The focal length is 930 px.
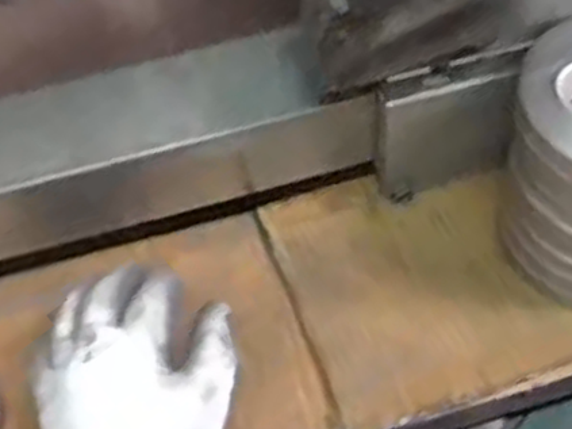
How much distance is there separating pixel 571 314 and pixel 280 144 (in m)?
0.22

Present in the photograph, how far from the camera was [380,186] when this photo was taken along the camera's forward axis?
0.63 metres

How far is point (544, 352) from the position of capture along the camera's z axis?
523 millimetres

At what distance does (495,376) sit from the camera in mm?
516

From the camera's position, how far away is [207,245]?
2.036 feet

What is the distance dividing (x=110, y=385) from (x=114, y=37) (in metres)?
0.24

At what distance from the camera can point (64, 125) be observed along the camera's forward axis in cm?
57.8

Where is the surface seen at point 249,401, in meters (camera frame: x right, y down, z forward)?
(-0.021, 0.109, 0.546)

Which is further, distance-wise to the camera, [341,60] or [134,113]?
[134,113]

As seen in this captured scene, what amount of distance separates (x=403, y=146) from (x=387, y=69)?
8.8 centimetres

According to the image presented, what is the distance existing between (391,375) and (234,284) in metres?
0.12

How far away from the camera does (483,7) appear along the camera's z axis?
508 mm

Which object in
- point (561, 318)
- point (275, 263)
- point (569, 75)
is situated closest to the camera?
point (569, 75)

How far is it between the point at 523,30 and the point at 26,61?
1.001 feet

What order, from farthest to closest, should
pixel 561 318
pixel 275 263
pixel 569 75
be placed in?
pixel 275 263 → pixel 561 318 → pixel 569 75

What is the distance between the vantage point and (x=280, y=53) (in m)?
0.57

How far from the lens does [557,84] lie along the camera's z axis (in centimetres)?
48.3

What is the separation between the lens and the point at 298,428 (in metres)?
0.53

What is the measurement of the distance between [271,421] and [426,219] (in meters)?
0.17

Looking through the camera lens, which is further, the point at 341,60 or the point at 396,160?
the point at 396,160

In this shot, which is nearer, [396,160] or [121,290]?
[121,290]

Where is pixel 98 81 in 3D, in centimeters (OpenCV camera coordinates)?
(-11.5, -8.1, 58.9)

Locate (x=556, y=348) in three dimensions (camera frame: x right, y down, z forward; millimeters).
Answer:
(156, 77, 526)
